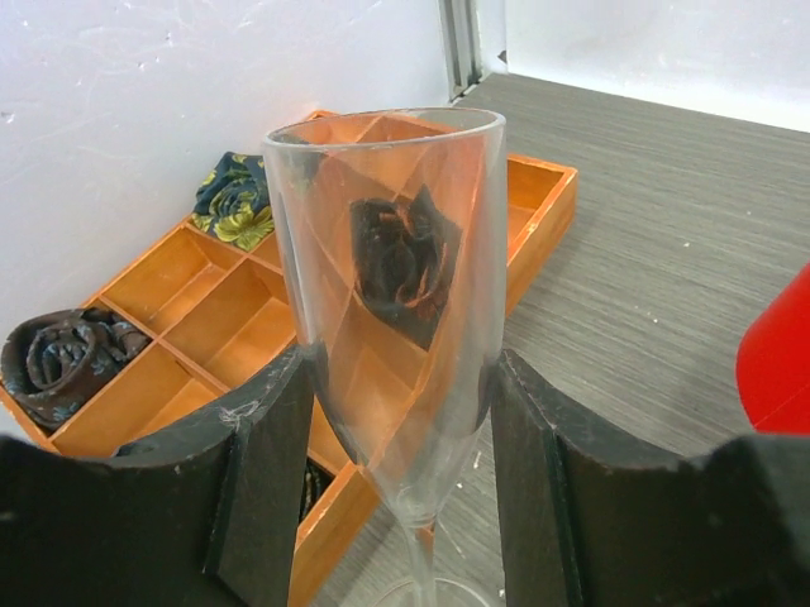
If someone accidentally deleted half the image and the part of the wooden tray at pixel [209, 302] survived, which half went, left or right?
Right.
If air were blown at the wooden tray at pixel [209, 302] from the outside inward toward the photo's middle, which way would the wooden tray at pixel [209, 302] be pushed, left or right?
Right.
